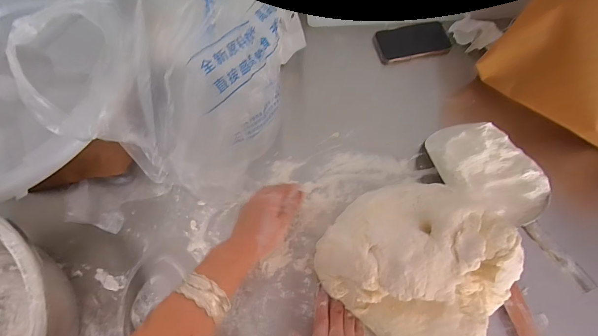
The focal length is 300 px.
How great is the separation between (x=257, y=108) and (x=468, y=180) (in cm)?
31.7

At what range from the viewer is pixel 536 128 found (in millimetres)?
533

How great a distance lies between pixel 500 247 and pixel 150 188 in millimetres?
486

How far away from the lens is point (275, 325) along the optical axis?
413 mm

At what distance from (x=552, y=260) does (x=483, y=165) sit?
0.147m

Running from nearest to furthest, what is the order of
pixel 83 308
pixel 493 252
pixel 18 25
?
pixel 18 25 → pixel 493 252 → pixel 83 308

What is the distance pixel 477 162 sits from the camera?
17.30 inches

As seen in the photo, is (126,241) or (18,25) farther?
(126,241)

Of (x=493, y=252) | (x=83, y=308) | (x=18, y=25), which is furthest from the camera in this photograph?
(x=83, y=308)

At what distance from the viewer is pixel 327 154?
1.656 ft

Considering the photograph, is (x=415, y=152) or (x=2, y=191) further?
(x=415, y=152)

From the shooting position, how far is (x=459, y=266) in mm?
346

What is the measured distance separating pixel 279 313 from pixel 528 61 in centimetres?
52.5

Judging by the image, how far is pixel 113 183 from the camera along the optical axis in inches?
18.22

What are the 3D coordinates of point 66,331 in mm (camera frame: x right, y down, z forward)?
(-271, 191, 350)

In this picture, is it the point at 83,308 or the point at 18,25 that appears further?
the point at 83,308

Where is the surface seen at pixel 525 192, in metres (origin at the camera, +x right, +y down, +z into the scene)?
(0.319, 0.034, 0.422)

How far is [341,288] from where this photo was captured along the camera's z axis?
1.263 ft

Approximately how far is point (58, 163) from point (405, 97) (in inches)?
20.93

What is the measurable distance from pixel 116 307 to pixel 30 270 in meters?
0.140

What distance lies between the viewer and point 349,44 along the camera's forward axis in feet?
1.890

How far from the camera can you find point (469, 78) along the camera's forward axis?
0.569m

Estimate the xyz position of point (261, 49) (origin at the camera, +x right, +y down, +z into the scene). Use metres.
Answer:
(-0.047, -0.147, 0.374)
